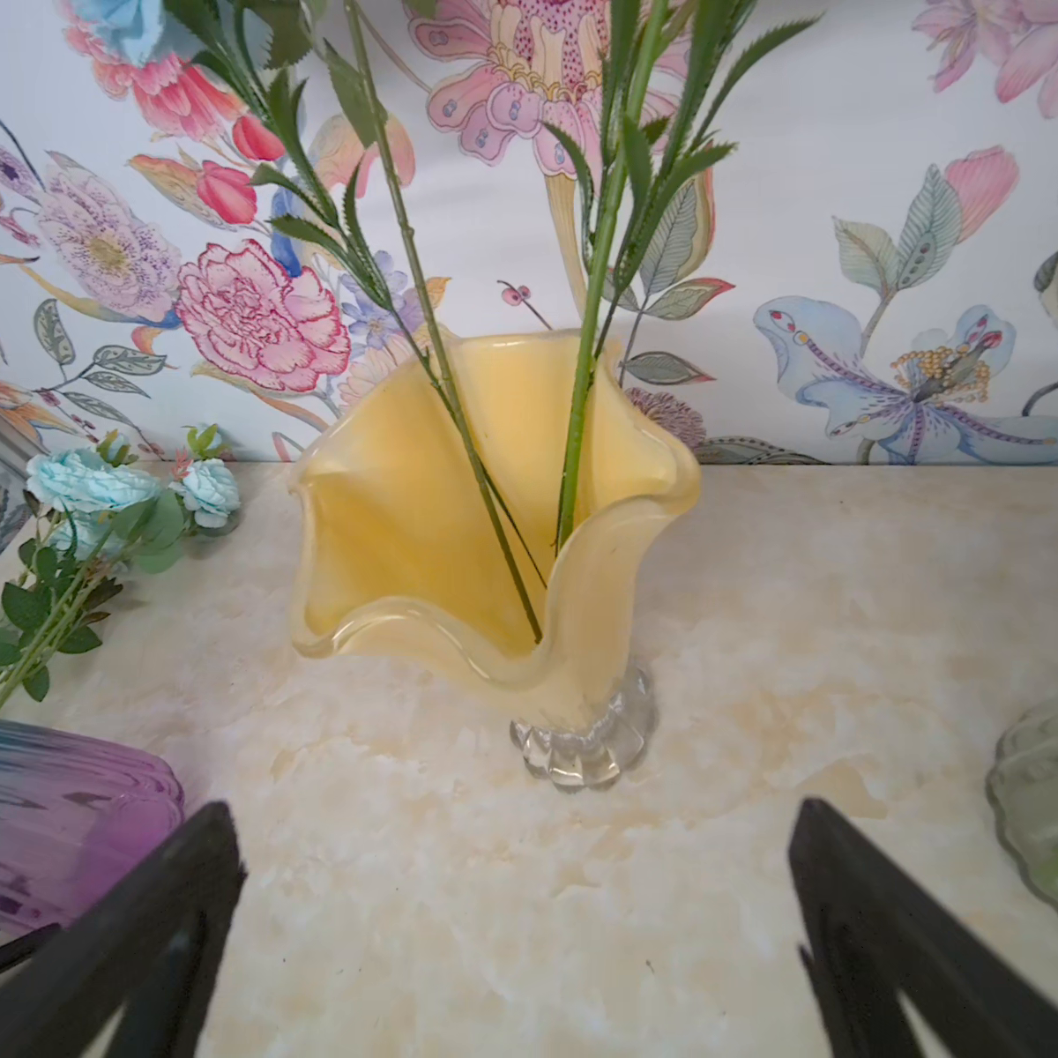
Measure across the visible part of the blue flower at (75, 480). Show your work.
True size ≈ 11.7 cm
Edges: (27, 480), (158, 480)
Apparent size = 158 - 27 = 131 px
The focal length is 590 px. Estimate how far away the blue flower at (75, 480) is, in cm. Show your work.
Depth = focal length × true size / apparent size = 590 × 11.7 / 131 = 52.7 cm
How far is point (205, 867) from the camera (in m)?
0.090
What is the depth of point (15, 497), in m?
0.728
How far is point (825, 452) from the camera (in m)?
0.437
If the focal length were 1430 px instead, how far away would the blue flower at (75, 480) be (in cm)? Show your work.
Depth = focal length × true size / apparent size = 1430 × 11.7 / 131 = 127.7 cm
